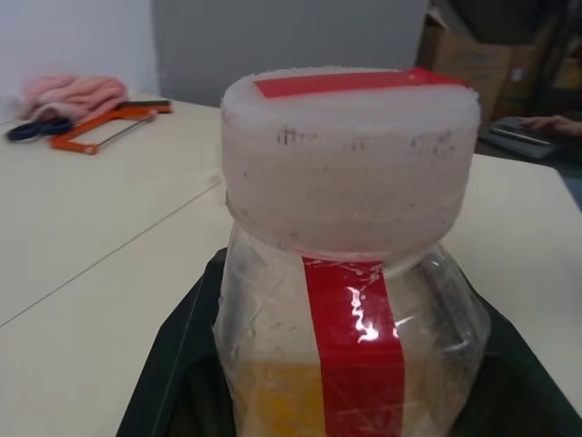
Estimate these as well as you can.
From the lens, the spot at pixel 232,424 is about 66 millimeters away.
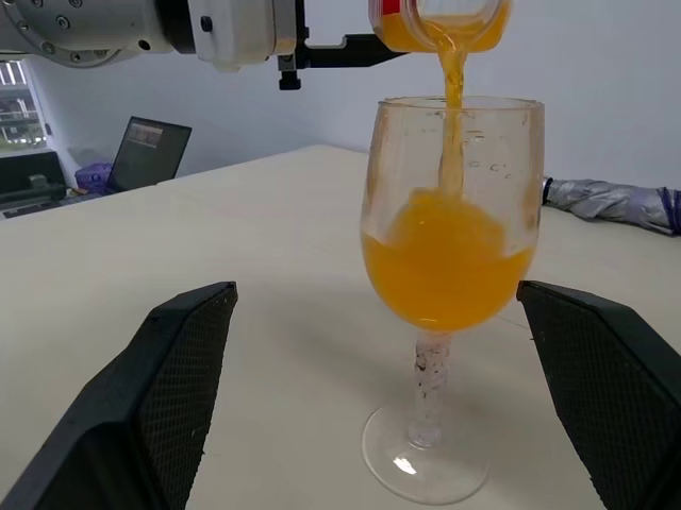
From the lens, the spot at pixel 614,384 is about 69 millimeters away.
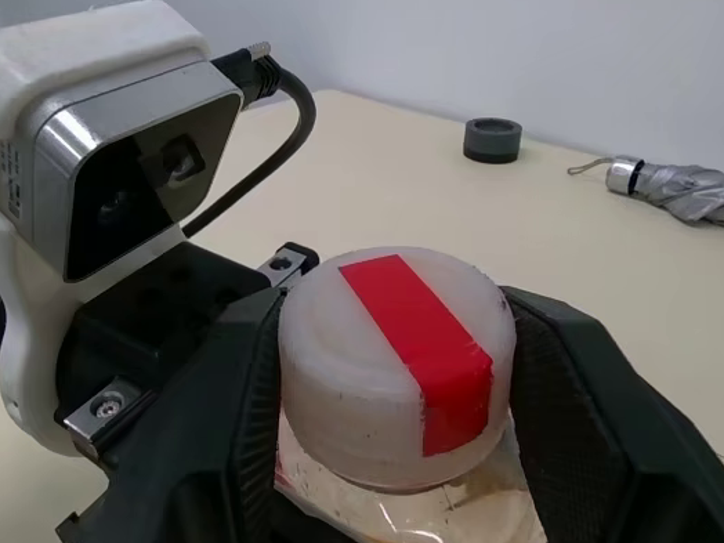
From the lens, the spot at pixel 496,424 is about 86 millimeters away.
